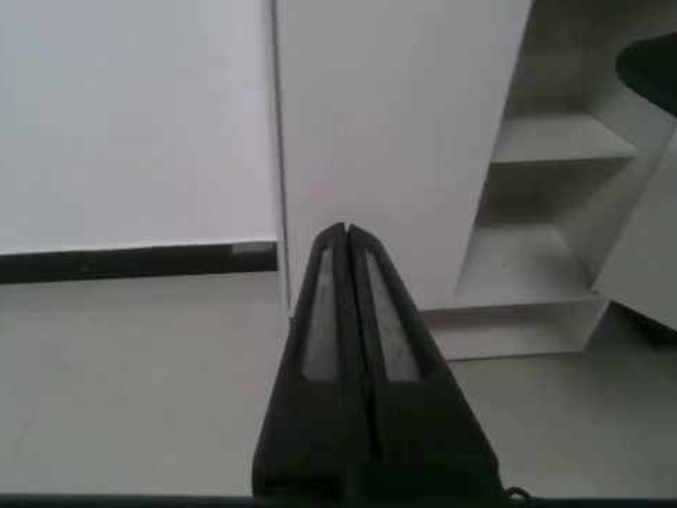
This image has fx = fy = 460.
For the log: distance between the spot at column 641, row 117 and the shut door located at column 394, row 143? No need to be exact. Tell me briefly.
Best guess: 320 millimetres.
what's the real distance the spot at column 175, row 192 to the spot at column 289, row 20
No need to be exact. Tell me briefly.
That's roughly 403 millimetres.
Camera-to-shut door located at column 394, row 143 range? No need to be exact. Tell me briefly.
Around 464 millimetres.
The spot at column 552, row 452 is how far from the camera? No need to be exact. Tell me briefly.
The depth is 626 millimetres.
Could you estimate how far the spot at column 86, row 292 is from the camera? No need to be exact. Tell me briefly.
About 746 millimetres.
